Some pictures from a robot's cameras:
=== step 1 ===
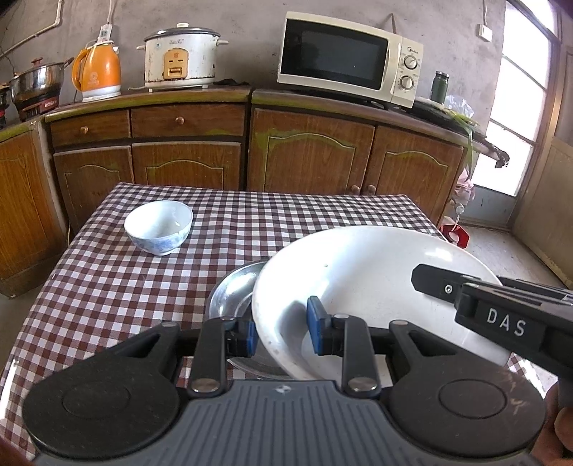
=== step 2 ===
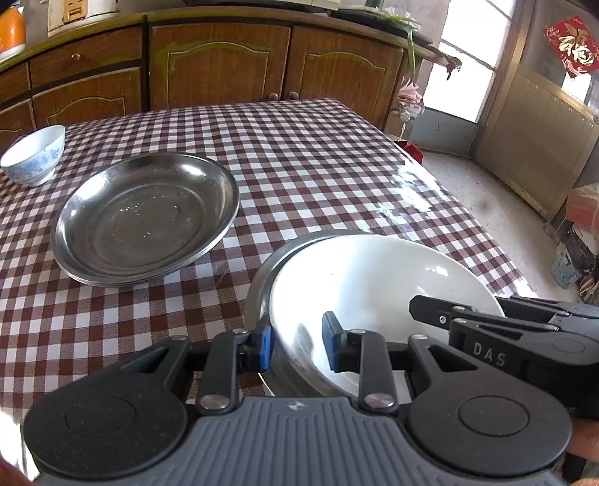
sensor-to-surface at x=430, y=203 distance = 15.2 inches
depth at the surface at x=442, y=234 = 13.4 inches
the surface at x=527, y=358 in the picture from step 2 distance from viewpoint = 3.1 inches
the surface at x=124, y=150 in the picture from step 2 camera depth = 14.7 inches
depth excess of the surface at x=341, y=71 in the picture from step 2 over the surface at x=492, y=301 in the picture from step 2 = 21.1 inches
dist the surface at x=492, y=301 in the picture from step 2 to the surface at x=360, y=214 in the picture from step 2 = 8.3 inches
